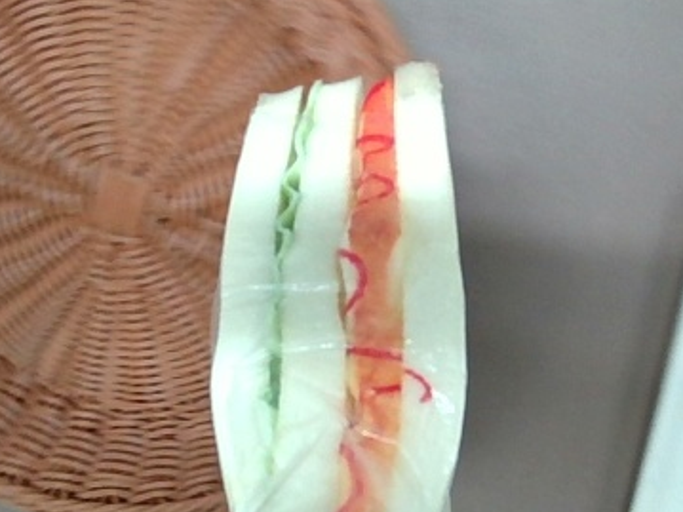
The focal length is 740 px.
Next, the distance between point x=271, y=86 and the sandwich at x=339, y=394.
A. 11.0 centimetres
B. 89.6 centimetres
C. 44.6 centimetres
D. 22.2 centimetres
D. 22.2 centimetres
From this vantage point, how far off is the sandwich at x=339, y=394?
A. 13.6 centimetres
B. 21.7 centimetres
A. 13.6 centimetres
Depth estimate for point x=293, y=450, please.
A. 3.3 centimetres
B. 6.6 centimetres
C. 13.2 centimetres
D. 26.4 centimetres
C. 13.2 centimetres
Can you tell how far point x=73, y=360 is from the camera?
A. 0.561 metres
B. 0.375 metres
B. 0.375 metres
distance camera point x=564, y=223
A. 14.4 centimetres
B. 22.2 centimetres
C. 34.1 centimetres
C. 34.1 centimetres
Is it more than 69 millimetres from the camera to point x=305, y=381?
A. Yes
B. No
A. Yes
